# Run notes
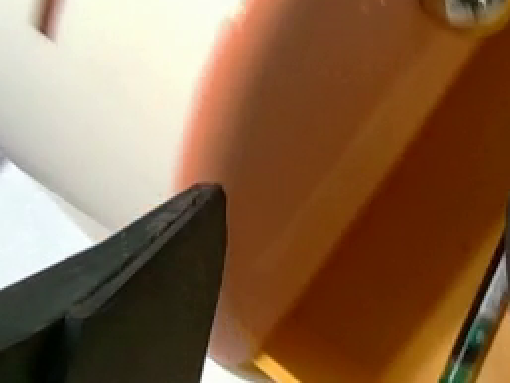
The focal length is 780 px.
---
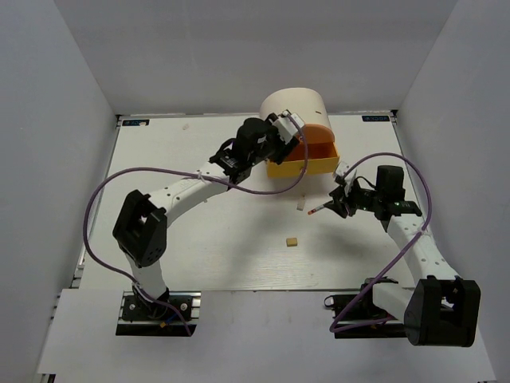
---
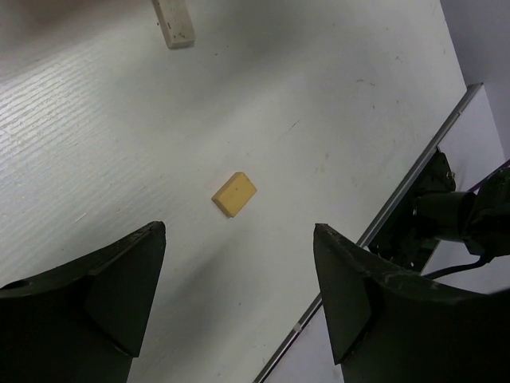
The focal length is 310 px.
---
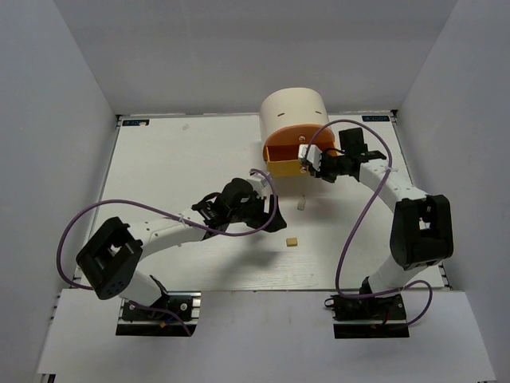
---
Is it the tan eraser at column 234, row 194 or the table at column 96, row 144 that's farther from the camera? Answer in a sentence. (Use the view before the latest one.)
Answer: The tan eraser is the more distant one.
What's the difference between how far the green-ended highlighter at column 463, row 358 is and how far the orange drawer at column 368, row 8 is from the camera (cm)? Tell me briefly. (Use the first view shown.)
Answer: 8.2 cm farther.
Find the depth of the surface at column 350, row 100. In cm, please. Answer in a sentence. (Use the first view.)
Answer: Its depth is about 18.4 cm.
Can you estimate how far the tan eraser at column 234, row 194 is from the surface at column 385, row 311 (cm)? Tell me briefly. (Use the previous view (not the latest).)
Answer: Roughly 18.9 cm in a straight line.
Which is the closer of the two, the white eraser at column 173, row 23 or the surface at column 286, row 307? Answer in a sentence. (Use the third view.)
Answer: It looks like the white eraser at column 173, row 23 is nearer.
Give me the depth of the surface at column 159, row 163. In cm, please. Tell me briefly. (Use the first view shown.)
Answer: Close to 17.7 cm.
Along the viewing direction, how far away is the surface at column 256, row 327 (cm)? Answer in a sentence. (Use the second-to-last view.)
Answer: The camera is 28.3 cm from the surface at column 256, row 327.
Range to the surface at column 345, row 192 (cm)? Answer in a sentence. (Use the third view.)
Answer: Its depth is about 34.5 cm.
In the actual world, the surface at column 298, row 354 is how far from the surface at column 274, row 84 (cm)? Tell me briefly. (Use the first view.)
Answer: Approximately 10.7 cm.
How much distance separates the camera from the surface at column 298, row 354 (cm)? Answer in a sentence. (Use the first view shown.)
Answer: The depth is 24.4 cm.
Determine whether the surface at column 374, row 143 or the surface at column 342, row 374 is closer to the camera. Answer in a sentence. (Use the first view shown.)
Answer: It's the surface at column 374, row 143.
